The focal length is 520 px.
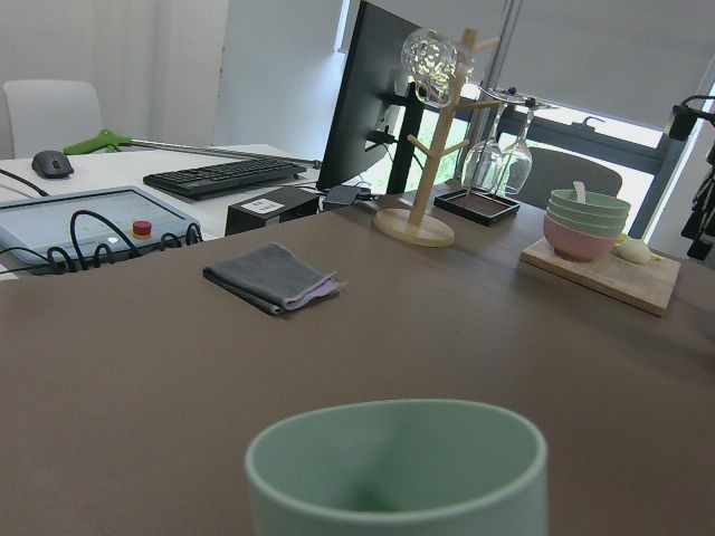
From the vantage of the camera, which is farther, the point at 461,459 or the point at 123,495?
the point at 123,495

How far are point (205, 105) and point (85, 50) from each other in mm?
636

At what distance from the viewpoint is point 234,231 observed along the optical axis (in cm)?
94.6

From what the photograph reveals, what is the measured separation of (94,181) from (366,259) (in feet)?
2.23

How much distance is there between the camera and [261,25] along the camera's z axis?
2.23 m

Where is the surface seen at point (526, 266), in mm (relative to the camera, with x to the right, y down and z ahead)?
(286, -8, 880)

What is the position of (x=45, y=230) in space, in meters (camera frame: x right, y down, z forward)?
(-0.473, -0.061, 0.783)

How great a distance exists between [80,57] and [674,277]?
2.47 metres

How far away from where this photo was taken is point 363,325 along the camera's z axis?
1.923 ft

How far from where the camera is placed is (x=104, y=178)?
3.662 feet

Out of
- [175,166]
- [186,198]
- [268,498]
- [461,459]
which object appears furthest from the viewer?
[175,166]

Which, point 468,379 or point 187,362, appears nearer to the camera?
point 187,362

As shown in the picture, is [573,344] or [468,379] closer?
[468,379]

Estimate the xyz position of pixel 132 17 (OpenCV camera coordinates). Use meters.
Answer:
(-0.986, -1.111, 2.264)

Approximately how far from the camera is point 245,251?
69.3 cm

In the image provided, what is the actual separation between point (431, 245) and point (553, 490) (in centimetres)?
50.8

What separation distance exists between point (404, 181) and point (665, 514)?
33.20 inches

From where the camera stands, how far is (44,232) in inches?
30.52

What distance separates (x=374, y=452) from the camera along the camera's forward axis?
0.20m

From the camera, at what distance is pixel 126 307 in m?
0.52

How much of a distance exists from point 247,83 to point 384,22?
1.54 meters

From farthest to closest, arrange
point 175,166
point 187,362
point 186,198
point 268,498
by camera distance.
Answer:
point 175,166 > point 186,198 > point 187,362 > point 268,498

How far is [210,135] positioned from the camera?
7.418 feet
